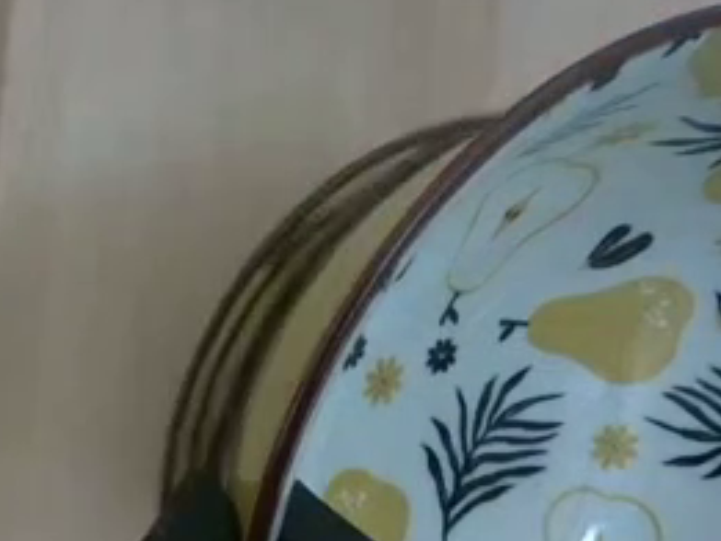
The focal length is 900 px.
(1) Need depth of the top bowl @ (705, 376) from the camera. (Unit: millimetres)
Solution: That's 163 mm.
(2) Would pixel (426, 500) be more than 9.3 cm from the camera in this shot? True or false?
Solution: true
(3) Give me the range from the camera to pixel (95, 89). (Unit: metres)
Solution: Maybe 0.167 m.
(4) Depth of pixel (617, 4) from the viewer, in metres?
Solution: 0.232 m from the camera.
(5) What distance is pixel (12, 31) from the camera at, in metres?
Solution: I'd estimate 0.160 m.
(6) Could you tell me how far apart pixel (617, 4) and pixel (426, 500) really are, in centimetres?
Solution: I'd say 14.2 cm.
